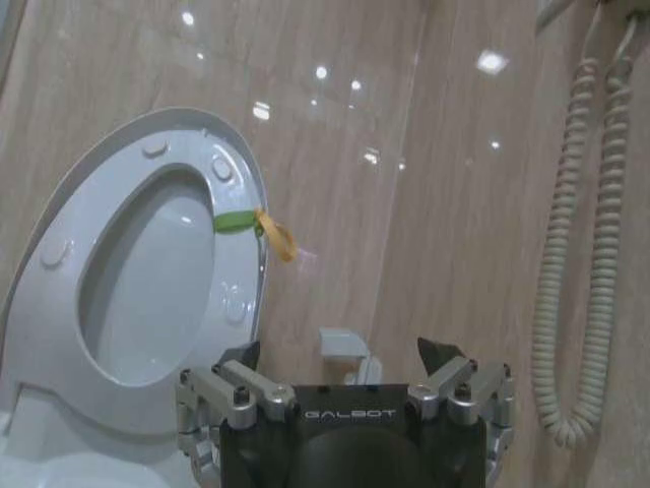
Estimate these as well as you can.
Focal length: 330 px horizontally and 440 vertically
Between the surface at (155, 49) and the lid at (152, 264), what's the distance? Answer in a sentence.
The real-world distance between the surface at (155, 49) and the lid at (152, 264) is approximately 53.7 cm.
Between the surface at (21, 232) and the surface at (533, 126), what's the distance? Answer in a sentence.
The real-world distance between the surface at (21, 232) and the surface at (533, 126) is approximately 114.6 cm.
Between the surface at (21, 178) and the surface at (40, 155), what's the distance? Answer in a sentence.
The real-world distance between the surface at (21, 178) and the surface at (40, 155) is approximately 6.3 cm.
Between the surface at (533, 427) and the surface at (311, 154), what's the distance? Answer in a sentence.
The real-world distance between the surface at (533, 427) and the surface at (311, 154) is approximately 75.0 cm.
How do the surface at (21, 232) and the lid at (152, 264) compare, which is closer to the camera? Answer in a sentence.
Comparing the surface at (21, 232) with the lid at (152, 264), the nearer to the camera is the lid at (152, 264).
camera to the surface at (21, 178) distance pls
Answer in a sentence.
The camera sees the surface at (21, 178) at a depth of 85.2 cm.
